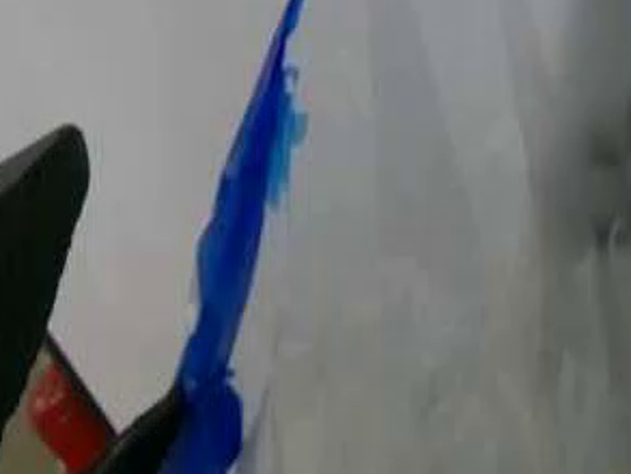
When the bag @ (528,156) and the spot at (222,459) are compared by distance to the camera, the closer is the spot at (222,459).
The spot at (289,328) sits 47.3 centimeters from the camera.
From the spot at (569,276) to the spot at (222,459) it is 11.9 centimeters.
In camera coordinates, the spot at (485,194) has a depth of 31.5 centimeters.
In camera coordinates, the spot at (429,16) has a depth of 28.5 centimeters.
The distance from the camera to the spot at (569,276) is 23.1 centimeters.
